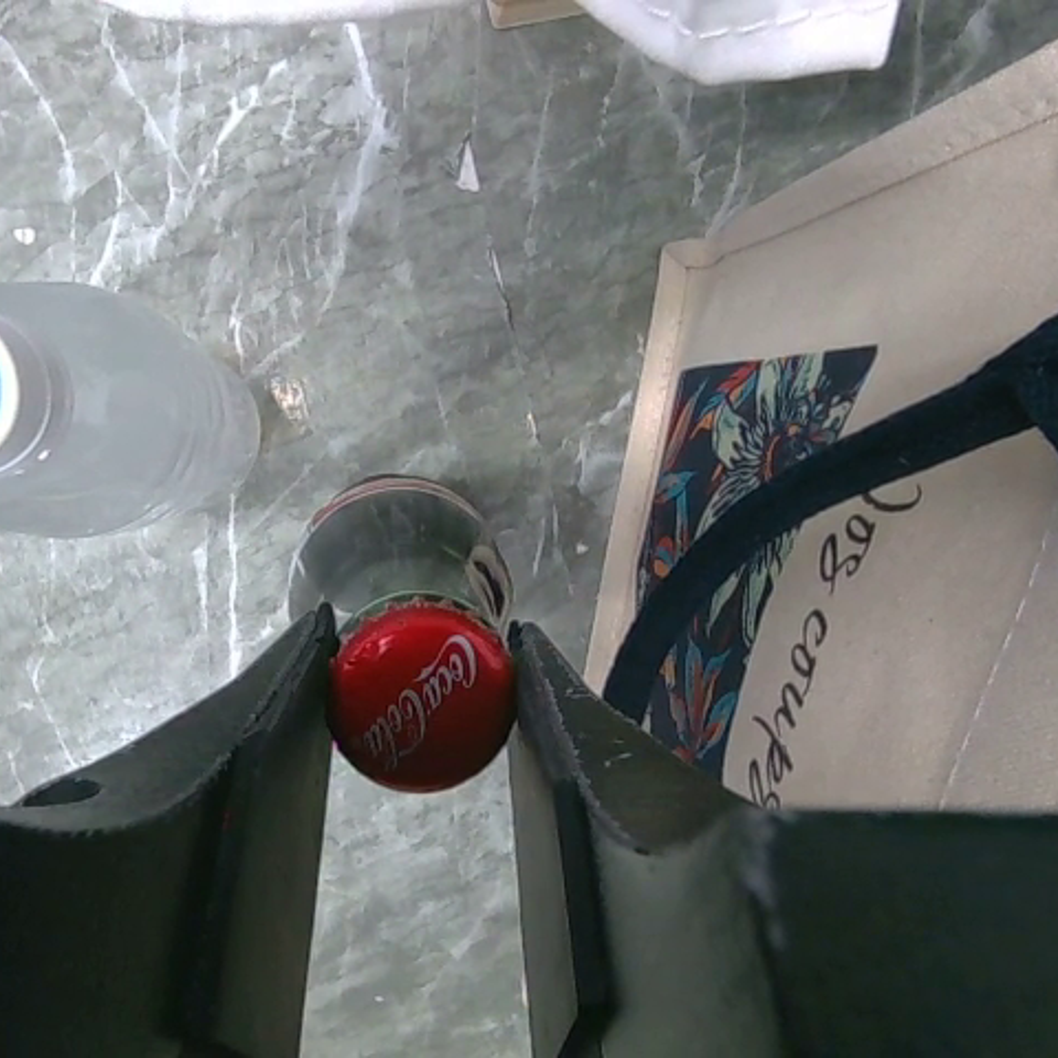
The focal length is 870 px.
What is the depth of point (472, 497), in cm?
36.5
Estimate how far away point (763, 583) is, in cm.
21.9
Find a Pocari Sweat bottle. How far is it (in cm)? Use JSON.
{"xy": [60, 413], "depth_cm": 16.6}
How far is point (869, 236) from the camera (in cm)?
22.1
